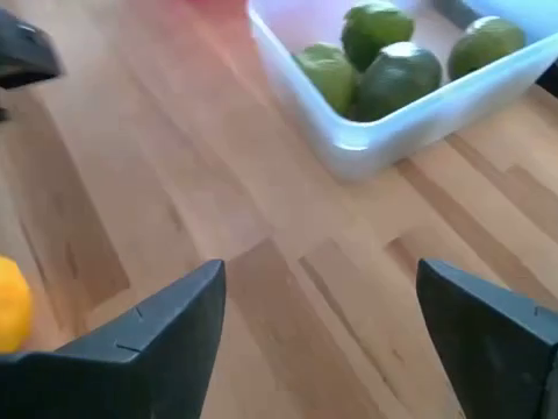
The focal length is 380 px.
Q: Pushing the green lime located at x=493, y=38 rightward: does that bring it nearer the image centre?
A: no
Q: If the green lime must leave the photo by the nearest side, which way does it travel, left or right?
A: right
